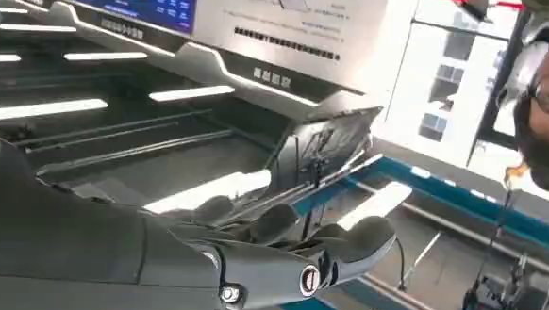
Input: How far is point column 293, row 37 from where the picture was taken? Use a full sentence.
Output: Point column 293, row 37 is at a depth of 5436 mm.
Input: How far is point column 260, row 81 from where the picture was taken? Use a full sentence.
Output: Point column 260, row 81 is at a depth of 5872 mm.
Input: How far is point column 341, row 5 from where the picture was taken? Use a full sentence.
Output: Point column 341, row 5 is at a depth of 4965 mm.
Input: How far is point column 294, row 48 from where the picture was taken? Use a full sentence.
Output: Point column 294, row 48 is at a depth of 5459 mm.
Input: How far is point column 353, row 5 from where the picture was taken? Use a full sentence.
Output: Point column 353, row 5 is at a depth of 4887 mm.
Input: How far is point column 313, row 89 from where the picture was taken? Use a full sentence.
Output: Point column 313, row 89 is at a depth of 5420 mm.
